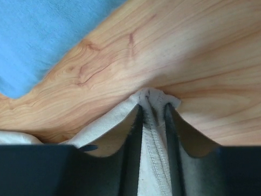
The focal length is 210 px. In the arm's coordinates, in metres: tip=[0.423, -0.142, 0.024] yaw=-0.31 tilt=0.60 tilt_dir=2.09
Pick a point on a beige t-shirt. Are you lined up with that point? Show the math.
Beige t-shirt: pixel (154, 168)
Where the gripper would land if it went straight down: (153, 109)
Gap right in the picture ≈ 0.004 m
Gap up in the picture ≈ -0.051 m
Picture right, in the arm's axes = (cos(yaw), sin(yaw)) = (cos(-0.31), sin(-0.31)) = (0.952, -0.305)
Picture up, in the arm's axes = (-sin(yaw), cos(yaw)) = (0.305, 0.952)
Move = gap right × picture right + gap up × picture up = 0.004 × (0.952, -0.305) + (-0.051) × (0.305, 0.952) = (-0.012, -0.050) m
Goal = tip + move = (0.423, -0.142) + (-0.012, -0.050) = (0.411, -0.192) m
Distance to move = √((-0.012)² + (-0.050)²) = 0.051 m
Lined up (within 0.02 m)? 0.051 ≥ 0.02, so no
